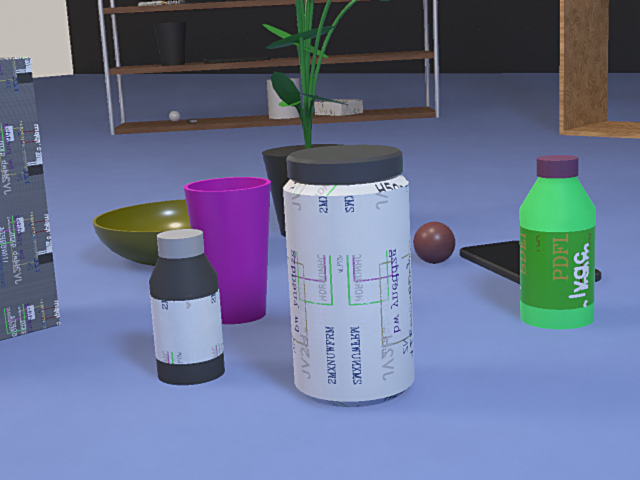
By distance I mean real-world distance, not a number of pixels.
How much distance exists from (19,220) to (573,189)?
0.419m

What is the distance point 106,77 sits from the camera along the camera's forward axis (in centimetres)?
221.2

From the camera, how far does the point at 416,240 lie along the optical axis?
0.914 meters

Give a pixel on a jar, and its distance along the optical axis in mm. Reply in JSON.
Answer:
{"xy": [349, 273], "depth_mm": 567}

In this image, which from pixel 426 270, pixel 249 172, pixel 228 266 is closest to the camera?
pixel 228 266

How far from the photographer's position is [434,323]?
74.5 cm

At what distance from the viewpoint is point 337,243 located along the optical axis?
564 millimetres

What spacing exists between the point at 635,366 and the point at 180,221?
0.569 metres

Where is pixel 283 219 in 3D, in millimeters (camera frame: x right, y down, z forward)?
(-40, -22, 1064)

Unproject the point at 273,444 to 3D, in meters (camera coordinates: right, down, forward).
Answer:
(-0.026, 0.114, 0.545)

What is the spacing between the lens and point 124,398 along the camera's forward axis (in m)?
0.625

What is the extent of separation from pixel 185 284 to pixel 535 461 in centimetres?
24.8

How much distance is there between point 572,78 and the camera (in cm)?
182.4

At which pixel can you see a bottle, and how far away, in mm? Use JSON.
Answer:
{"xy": [557, 248], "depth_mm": 703}

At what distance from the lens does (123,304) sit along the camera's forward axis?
0.840m

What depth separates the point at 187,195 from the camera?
0.754 metres

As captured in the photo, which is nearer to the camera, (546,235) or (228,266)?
(546,235)

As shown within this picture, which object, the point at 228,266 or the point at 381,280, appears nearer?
the point at 381,280

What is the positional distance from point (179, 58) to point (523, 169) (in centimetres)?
106.0
